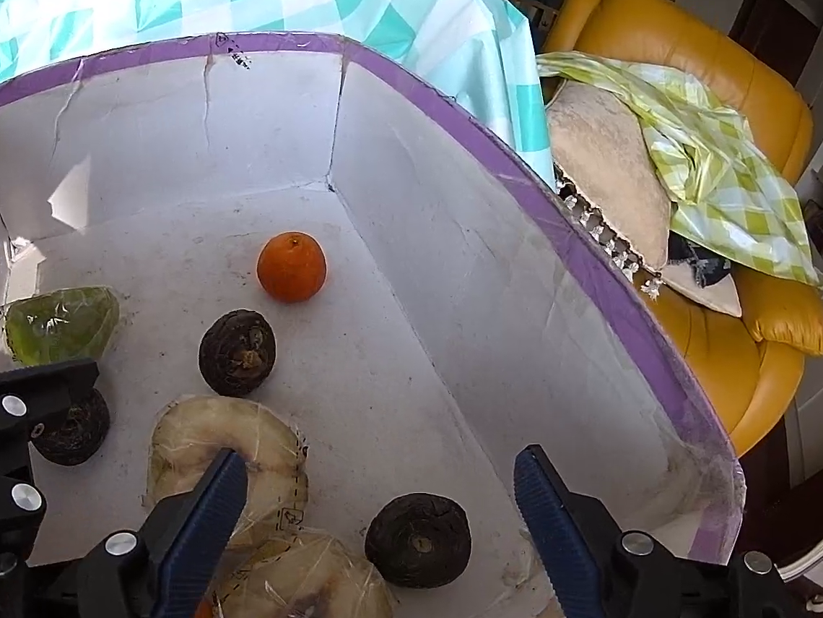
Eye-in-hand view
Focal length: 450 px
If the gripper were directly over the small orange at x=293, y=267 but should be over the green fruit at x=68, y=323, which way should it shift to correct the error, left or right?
left
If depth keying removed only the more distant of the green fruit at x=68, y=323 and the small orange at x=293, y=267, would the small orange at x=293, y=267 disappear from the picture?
yes
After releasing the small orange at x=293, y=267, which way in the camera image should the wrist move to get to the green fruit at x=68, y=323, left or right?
left
